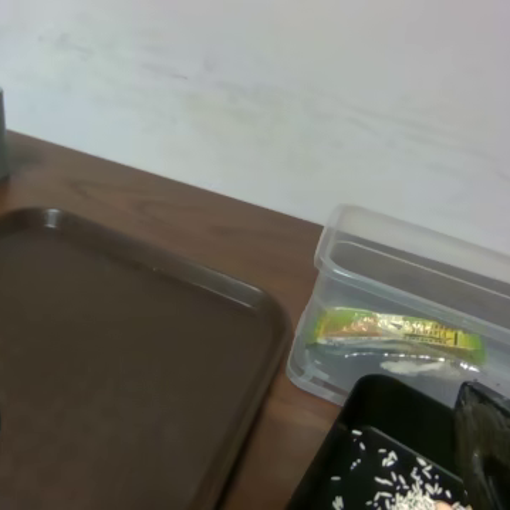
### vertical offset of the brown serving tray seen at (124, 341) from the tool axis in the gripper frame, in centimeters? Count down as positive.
13.7

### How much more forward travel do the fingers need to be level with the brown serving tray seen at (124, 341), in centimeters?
21.9

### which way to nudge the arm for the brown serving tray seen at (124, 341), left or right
left

